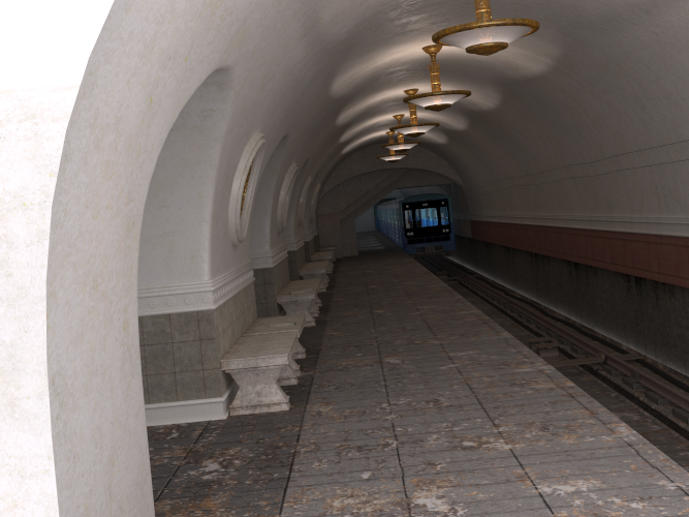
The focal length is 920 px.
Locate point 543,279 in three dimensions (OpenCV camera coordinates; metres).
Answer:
(4.73, 0.50, 21.78)

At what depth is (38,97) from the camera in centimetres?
609

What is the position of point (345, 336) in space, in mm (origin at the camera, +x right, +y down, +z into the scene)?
(15, 1073, 12736)

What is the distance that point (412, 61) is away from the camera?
14467mm

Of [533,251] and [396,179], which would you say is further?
[396,179]

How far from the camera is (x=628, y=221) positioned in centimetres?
1416

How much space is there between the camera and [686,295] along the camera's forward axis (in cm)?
1238

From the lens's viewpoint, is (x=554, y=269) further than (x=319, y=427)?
Yes

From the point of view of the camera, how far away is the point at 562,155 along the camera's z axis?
17.0 m

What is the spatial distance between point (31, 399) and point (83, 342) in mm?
1401

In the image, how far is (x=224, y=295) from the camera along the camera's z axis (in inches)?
350

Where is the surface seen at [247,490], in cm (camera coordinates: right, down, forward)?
(-62, 148, 597)

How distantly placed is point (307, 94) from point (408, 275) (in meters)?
11.4

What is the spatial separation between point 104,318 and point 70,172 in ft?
3.35

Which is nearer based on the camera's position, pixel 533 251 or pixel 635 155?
pixel 635 155

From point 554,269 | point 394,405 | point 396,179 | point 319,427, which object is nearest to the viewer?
point 319,427

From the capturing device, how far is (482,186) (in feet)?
93.1

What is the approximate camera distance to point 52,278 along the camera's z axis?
3860 millimetres

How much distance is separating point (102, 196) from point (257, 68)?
3.43 metres

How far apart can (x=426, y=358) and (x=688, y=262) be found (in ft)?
13.2

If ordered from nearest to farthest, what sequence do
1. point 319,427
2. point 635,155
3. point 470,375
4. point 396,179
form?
point 319,427, point 470,375, point 635,155, point 396,179

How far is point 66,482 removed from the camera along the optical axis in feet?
13.0

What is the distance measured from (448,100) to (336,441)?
287 inches
